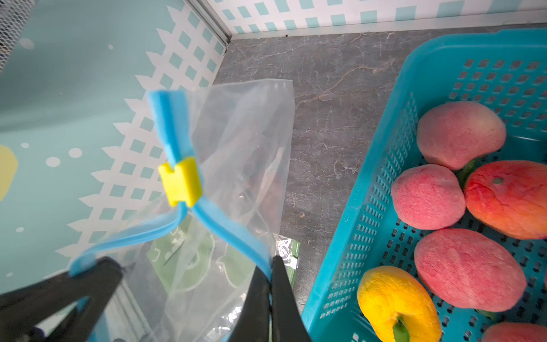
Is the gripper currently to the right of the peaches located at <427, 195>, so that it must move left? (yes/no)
No.
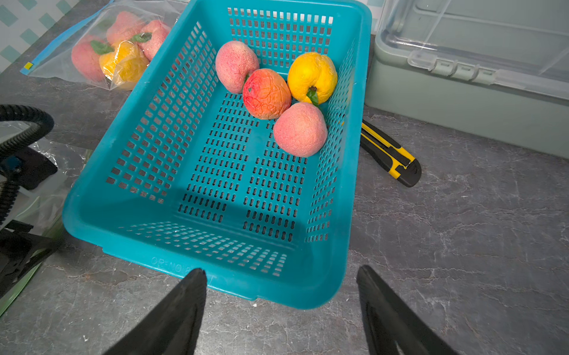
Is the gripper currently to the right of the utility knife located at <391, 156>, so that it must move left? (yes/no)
No.
